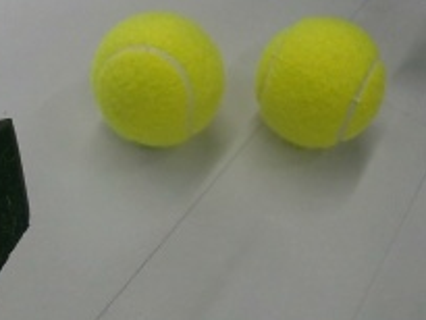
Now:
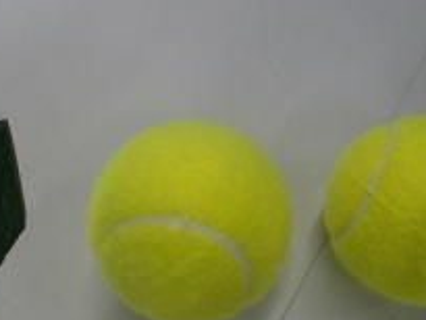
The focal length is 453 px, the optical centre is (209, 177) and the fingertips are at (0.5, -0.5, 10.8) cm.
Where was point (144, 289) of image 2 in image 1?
[122, 94]
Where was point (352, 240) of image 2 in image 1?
[266, 93]
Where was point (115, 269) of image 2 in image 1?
[105, 85]
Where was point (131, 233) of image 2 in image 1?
[117, 58]
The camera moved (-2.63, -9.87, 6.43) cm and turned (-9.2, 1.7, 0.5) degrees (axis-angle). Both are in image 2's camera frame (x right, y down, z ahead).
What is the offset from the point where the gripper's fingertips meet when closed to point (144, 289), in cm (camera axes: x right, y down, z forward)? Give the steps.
In image 1: (122, 94)
Lens distortion: small
Corrected for the turn = (122, 94) rotated by (9.2, -1.7, -0.5) degrees = (103, 16)
Shift in y = 16 - 289 = -273 px
Pixels from centre = 16 - 177 = -161 px
Depth = (focal length × move down - pixels from centre × move ahead) / shift = (453 × (-9.87) - (-161) × 6.43) / (-273) = (-4471.11 - (-1035.23)) / (-273) = -3435.88 / (-273) = 12.6 cm
Right of the camera = (x - centre x) × depth / focal length = (144 - 209) × 12.6 / 453 = -1.8 cm
Down from the camera = (y - centre y) × depth / focal length = (289 - 177) × 12.6 / 453 = 3.1 cm
Offset = (right, down, depth) - fingertips = (-1.8, 3.1, 12.6) - (0.5, -0.5, 10.8) = (-2.3, 3.6, 1.8) cm
Between the fingers? no
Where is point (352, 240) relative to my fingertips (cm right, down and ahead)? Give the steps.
In image 1: (266, 93)
Lens distortion: small
Corrected for the turn = (266, 93) rotated by (9.2, -1.7, -0.5) degrees = (253, 15)
Shift in y = 15 - 240 = -225 px
Pixels from centre = 15 - 177 = -162 px
Depth = (focal length × move down - pixels from centre × move ahead) / shift = (453 × (-9.87) - (-162) × 6.43) / (-225) = (-4471.11 - (-1041.66)) / (-225) = -3429.45 / (-225) = 15.2 cm
Right of the camera = (x - centre x) × depth / focal length = (352 - 209) × 15.2 / 453 = 4.8 cm
Down from the camera = (y - centre y) × depth / focal length = (240 - 177) × 15.2 / 453 = 2.1 cm
Offset = (right, down, depth) - fingertips = (4.8, 2.1, 15.2) - (0.5, -0.5, 10.8) = (4.3, 2.6, 4.4) cm
Between the fingers? no
